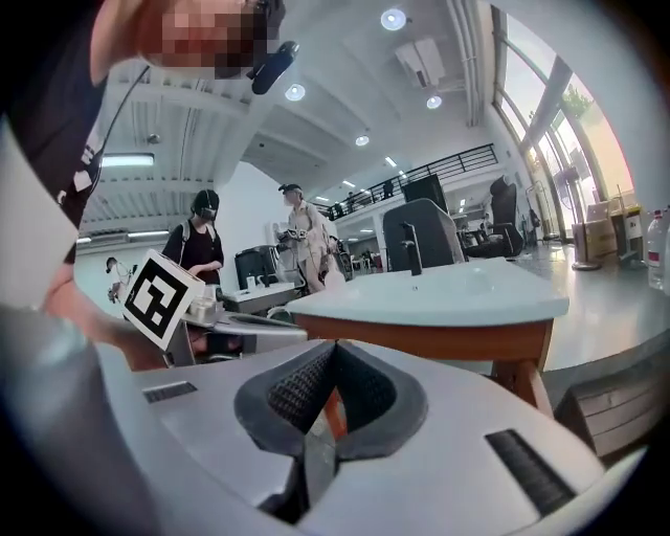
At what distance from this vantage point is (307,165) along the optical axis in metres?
7.60

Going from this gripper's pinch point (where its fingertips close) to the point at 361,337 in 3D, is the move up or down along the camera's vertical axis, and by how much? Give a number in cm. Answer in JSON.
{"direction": "down", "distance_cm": 11.1}

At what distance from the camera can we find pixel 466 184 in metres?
4.15

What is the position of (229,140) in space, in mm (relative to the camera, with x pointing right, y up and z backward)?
(-1511, 1723, -1655)

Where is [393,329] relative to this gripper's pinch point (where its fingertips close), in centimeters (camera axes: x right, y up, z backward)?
(11.3, -7.2, -16.6)

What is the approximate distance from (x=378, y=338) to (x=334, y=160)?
8939 millimetres

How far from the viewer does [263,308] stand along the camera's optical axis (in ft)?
3.00

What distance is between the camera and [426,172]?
5156 mm

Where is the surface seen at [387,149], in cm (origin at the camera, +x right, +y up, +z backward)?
(221.2, 486.5, -577.8)

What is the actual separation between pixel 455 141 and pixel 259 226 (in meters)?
7.11

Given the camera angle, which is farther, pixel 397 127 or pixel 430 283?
pixel 397 127

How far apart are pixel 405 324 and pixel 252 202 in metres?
4.18

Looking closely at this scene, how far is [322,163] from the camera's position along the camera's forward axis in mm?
7756

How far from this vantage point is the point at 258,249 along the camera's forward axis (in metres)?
2.33

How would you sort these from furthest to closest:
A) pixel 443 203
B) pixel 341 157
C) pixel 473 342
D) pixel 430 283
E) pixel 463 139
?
pixel 341 157
pixel 463 139
pixel 443 203
pixel 430 283
pixel 473 342

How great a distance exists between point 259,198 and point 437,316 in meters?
4.42

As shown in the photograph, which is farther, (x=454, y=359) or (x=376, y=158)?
(x=376, y=158)

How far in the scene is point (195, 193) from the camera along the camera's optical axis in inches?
93.01

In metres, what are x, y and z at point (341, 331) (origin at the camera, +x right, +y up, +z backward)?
(0.013, -0.166, -0.360)

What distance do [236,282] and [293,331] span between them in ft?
9.97

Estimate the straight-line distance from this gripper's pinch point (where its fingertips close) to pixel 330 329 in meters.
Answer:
0.30

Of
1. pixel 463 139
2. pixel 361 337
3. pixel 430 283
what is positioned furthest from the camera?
pixel 463 139

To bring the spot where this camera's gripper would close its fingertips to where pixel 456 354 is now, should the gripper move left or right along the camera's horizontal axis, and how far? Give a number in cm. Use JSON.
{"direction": "right", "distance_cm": 20.5}

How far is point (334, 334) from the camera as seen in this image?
37.9 centimetres

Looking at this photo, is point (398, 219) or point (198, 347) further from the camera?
point (398, 219)

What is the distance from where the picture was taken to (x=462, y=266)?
46.2 centimetres

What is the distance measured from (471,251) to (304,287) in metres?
2.06
